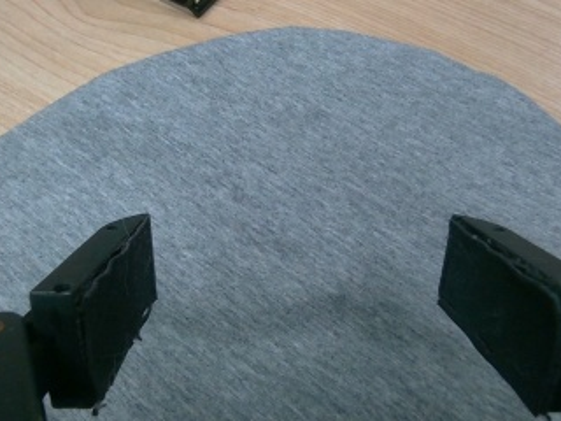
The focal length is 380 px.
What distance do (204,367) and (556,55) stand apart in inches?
7.54

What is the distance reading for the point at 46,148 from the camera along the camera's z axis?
13.9 centimetres

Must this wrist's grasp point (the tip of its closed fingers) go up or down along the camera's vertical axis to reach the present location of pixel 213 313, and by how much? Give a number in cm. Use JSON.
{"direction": "down", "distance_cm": 2.6}

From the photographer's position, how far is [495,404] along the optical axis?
11.1 cm

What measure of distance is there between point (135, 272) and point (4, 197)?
8.6 cm

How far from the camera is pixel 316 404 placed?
109 millimetres

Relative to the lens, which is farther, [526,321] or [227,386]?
[227,386]

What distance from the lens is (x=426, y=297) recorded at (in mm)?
122

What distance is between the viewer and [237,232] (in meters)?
0.129

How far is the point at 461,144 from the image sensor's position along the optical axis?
0.473 ft

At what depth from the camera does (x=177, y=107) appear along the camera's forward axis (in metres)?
0.147

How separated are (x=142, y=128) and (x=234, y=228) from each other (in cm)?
5.4

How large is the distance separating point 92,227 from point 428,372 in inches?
4.62

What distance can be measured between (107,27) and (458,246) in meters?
0.175

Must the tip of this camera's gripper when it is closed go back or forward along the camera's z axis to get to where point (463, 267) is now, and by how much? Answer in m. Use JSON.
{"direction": "back", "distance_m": 0.027}

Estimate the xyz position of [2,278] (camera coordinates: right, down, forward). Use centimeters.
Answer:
(-9.1, 2.2, 11.9)

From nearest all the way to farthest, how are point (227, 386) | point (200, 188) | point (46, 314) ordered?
point (46, 314) < point (227, 386) < point (200, 188)

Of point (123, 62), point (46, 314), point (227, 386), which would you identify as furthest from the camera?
point (123, 62)

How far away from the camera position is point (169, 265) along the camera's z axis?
12.4 cm

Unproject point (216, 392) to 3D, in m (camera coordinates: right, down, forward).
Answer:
(-0.019, 0.053, 0.110)

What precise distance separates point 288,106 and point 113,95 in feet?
0.225

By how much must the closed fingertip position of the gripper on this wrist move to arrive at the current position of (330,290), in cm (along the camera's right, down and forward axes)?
(1.2, 1.9, 0.9)

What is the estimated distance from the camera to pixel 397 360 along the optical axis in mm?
115

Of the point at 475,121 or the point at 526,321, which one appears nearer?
the point at 526,321

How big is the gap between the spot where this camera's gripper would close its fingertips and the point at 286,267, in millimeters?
17

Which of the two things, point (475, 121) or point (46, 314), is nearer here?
point (46, 314)

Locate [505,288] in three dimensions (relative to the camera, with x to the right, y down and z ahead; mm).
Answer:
(43, 15, 74)
